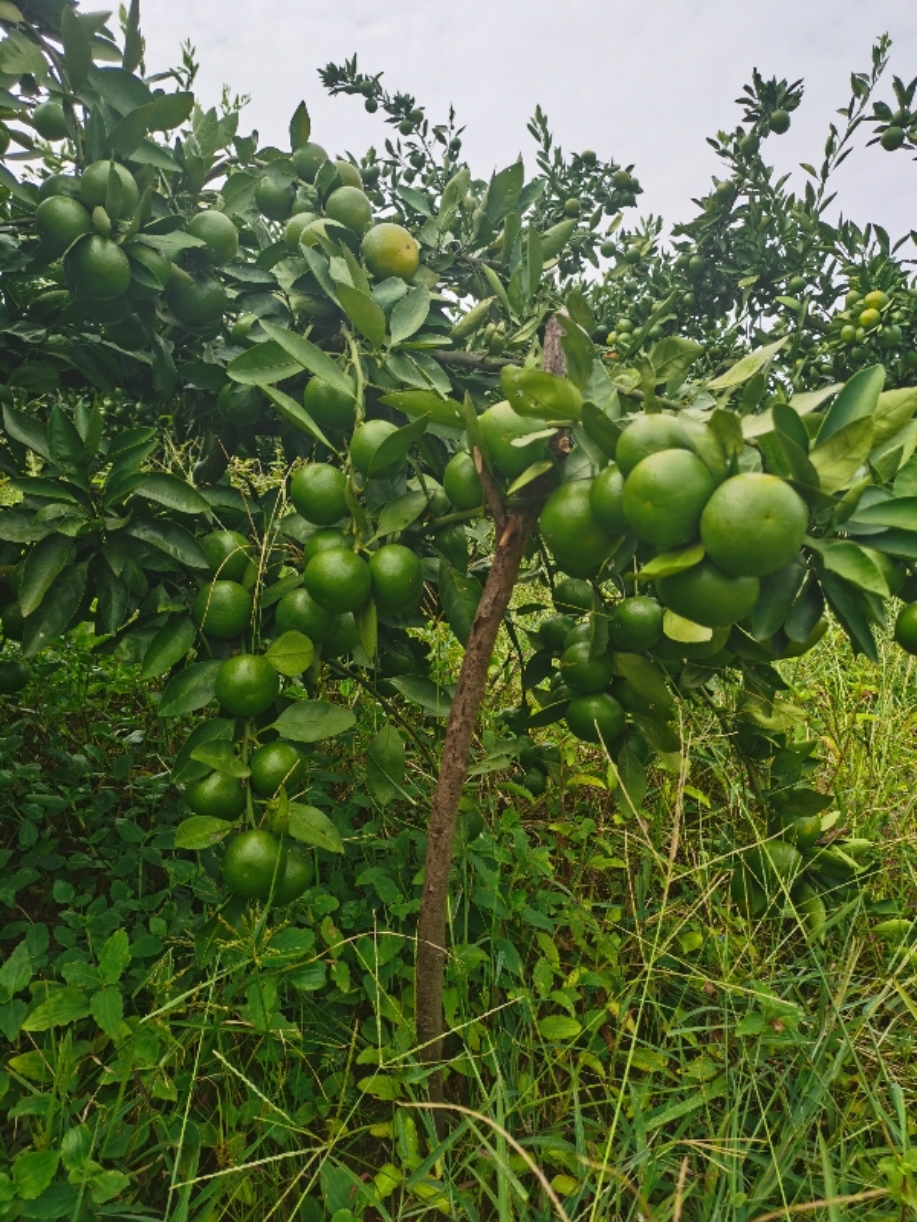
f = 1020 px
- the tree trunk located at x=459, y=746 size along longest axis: 61.0 cm
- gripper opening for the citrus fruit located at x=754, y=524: 6.1 cm
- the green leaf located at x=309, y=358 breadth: 3.9 cm
